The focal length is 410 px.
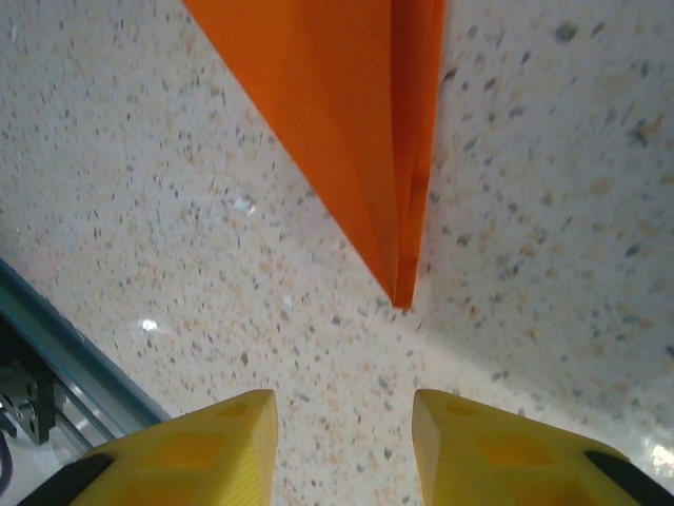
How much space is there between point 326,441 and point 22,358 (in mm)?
243

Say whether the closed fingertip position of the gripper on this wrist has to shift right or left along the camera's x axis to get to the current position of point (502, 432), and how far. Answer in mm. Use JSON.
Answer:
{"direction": "right", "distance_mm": 27}

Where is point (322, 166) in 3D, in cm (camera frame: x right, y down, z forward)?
(-0.4, -2.5, 11.4)

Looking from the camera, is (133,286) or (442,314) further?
(133,286)

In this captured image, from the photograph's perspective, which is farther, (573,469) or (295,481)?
(295,481)

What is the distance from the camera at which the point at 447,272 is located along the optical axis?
104 mm

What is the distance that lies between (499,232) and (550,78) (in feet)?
0.109

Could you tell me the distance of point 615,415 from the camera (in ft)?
0.299

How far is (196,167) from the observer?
0.474 ft

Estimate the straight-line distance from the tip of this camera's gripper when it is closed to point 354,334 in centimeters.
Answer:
3.4

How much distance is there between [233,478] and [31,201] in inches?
9.04

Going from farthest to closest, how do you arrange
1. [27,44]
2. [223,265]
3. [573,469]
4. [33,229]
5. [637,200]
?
[33,229] > [27,44] > [223,265] > [637,200] > [573,469]

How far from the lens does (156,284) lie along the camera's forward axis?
176 millimetres

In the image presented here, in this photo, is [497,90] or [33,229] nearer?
[497,90]

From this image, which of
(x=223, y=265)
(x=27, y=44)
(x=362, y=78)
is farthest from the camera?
(x=27, y=44)

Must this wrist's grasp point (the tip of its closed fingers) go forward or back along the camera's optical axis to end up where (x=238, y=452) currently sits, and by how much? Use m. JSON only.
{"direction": "back", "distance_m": 0.028}

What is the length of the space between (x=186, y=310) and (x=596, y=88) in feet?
0.503

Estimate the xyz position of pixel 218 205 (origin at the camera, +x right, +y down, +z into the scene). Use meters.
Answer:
(-0.042, -0.018, 0.143)

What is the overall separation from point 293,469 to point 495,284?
0.110m

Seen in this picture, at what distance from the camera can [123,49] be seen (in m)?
0.150

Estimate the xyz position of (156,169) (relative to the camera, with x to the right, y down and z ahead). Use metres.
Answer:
(-0.070, -0.034, 0.157)

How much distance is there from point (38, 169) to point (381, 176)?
19.6cm

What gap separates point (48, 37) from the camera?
174 millimetres

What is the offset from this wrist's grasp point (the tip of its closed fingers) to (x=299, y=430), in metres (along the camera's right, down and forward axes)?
(-0.016, 0.028, 0.056)

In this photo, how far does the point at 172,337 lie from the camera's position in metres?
0.179

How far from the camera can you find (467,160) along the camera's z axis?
0.312 feet

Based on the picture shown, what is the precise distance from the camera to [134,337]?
19.8 cm
